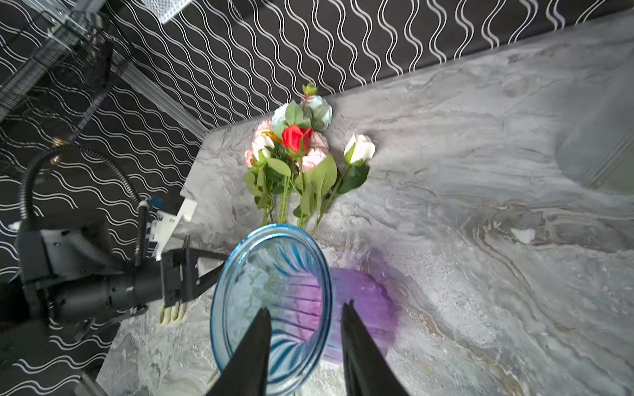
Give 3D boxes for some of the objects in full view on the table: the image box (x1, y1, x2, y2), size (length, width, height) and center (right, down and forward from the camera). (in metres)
- white rose: [344, 134, 376, 165]; [0.052, 0.033, 0.049]; [0.079, -0.074, 0.407] m

